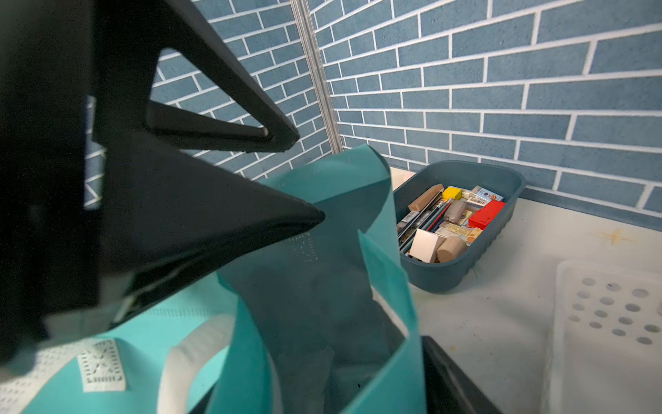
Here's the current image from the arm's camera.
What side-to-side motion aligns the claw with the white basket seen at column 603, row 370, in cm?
24.9 to the right

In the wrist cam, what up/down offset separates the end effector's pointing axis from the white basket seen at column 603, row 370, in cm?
12.8 down

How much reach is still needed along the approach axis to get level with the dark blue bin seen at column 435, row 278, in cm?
16.7

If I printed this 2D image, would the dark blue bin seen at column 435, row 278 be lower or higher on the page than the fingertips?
higher

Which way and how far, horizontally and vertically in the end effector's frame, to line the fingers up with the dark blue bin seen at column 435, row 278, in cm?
12.5 to the right and 10.9 down

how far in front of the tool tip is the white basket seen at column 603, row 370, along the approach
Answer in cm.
7.2

